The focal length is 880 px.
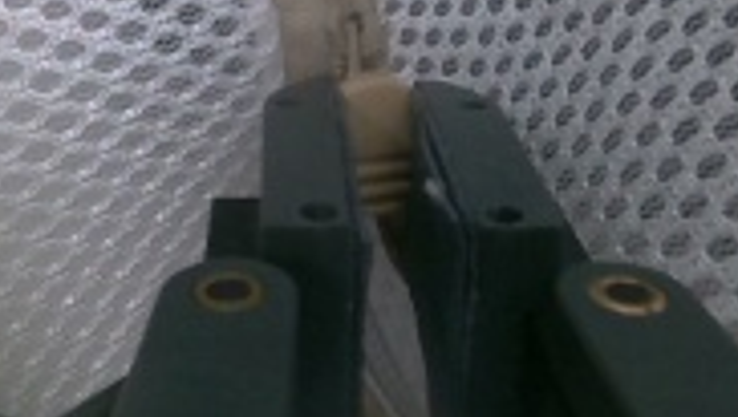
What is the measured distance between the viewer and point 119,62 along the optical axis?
10.5 cm

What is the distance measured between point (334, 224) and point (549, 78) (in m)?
0.04

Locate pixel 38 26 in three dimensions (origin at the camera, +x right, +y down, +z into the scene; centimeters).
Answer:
(-4.0, -2.2, 10.2)

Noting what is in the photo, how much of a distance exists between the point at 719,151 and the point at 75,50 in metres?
0.07

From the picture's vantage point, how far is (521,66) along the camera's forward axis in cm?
9.9

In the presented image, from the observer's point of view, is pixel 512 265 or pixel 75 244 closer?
pixel 512 265

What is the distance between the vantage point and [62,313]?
0.11 meters

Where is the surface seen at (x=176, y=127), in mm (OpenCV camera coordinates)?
(-24, -10, 109)

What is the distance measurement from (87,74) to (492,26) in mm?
49

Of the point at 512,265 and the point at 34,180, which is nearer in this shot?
the point at 512,265

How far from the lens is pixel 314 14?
101 mm

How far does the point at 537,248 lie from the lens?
7.6 cm

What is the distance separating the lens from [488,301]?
0.08 metres

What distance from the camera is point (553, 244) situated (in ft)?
0.25

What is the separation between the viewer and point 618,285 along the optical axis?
0.07 metres

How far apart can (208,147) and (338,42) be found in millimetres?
22

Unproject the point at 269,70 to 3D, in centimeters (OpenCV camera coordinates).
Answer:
(-1.2, -1.7, 10.7)

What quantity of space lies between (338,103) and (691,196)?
0.120 ft

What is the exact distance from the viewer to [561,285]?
2.83 inches
